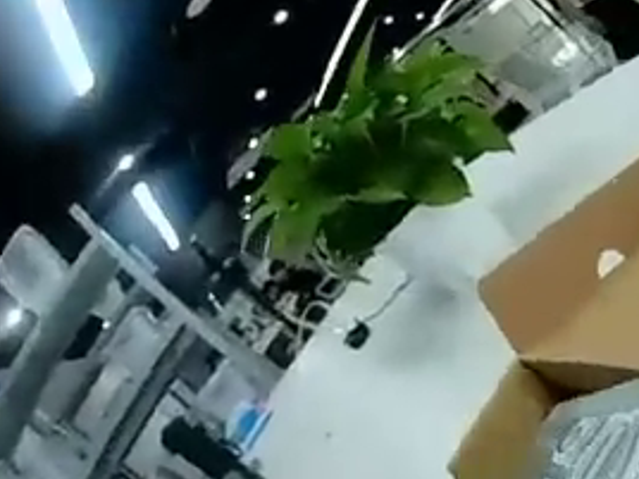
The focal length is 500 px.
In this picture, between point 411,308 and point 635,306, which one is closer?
point 635,306

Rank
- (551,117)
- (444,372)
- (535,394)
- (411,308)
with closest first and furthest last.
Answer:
(535,394)
(444,372)
(411,308)
(551,117)

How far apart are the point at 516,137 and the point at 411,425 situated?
858mm

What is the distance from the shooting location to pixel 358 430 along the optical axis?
63.7 cm

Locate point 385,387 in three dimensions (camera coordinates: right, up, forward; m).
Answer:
(0.085, -0.200, 0.662)

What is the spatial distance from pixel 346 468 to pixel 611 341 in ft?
1.637

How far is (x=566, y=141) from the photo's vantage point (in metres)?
0.749

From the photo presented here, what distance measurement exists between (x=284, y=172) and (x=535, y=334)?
0.459 metres

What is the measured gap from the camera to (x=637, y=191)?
23.8 centimetres

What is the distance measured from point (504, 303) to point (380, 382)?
521mm

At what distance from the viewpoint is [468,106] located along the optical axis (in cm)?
56.0

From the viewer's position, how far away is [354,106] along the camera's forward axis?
1.967 feet

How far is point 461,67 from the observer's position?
56.1cm

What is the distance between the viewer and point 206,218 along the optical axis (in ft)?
9.590

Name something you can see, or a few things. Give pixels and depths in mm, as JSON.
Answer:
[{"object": "green plant", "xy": [377, 153], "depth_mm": 572}]

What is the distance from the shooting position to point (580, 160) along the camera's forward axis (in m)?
0.623

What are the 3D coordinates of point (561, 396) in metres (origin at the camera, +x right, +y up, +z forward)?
(0.104, -0.069, 0.193)

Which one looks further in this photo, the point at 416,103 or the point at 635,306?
the point at 416,103
